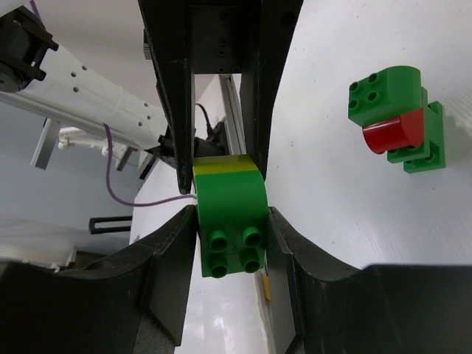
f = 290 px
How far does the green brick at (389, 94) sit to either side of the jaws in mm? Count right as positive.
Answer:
+110
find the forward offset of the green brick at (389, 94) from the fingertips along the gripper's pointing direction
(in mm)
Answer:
96
